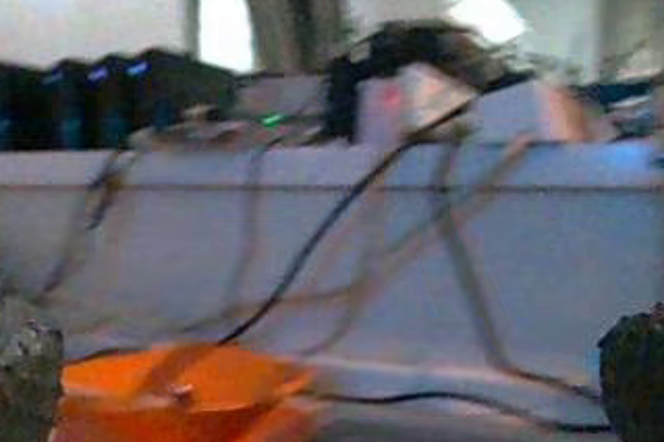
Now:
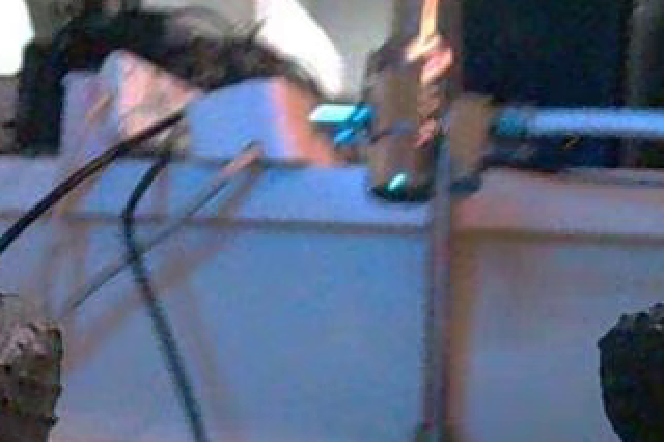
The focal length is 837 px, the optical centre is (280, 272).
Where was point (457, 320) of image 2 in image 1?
out of view
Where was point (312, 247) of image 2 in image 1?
[572, 205]
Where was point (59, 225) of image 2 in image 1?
[370, 195]
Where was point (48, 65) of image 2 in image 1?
[349, 75]
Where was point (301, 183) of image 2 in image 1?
[562, 158]
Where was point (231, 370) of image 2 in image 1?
[506, 300]
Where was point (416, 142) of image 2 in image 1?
out of view
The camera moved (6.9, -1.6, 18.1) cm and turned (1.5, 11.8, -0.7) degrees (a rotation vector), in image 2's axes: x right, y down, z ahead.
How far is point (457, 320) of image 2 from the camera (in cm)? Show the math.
Match in image 1: out of view, so can't triangulate
Depth ≈ 46.0 cm
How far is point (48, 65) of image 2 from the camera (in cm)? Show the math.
Match in image 1: (349, 75)
Lens distortion: small
Without the rotation = (349, 75) rotated by (-1.5, -11.8, 0.7) degrees = (178, 97)
Parallax in x = 178 - 48 = 130 px
Pixels from centre = 178 - 280 = -102 px
Depth = (focal length × move right - pixels from centre × move ahead) / parallax = (837 × 6.9 - (-102) × 18.1) / 130 = (5775.3 - (-1846.2)) / 130 = 7621.5 / 130 = 58.6 cm
